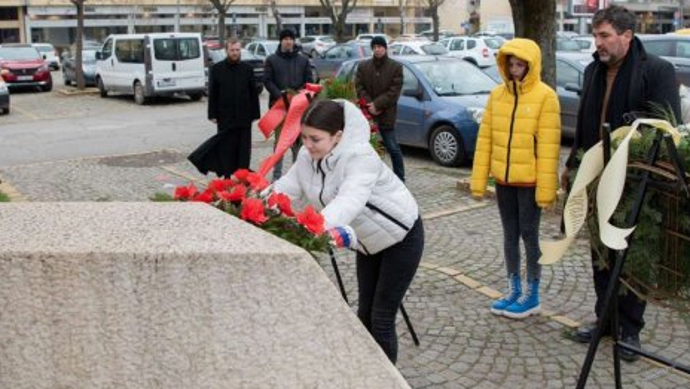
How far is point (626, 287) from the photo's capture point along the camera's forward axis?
3.54m

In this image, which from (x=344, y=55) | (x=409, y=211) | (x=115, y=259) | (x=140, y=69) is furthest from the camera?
(x=344, y=55)

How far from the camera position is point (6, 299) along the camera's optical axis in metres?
2.55

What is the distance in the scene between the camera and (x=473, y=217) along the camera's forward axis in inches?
322

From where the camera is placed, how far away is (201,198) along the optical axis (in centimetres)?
326

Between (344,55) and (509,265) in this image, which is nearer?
(509,265)

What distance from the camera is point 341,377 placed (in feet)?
8.64

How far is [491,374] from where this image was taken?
14.8ft

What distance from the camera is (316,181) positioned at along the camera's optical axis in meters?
3.62

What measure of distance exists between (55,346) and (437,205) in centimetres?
647

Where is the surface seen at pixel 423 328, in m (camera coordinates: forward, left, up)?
(5.21, -0.51, -0.88)

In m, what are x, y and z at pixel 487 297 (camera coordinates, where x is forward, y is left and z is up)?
(5.78, -1.03, -0.75)

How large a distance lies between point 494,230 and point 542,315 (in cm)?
228

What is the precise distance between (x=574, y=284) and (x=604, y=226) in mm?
2963

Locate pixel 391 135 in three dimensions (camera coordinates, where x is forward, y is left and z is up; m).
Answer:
(9.56, -0.56, 0.70)

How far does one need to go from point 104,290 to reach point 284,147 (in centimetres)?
183

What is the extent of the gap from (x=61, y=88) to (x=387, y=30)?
51.5 metres

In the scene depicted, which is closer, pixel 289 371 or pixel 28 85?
pixel 289 371

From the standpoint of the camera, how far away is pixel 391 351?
156 inches

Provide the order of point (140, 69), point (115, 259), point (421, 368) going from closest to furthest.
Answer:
point (115, 259) → point (421, 368) → point (140, 69)

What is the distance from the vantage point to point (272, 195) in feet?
10.0

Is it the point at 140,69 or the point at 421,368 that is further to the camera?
the point at 140,69

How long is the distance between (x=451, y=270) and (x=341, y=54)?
21.1m
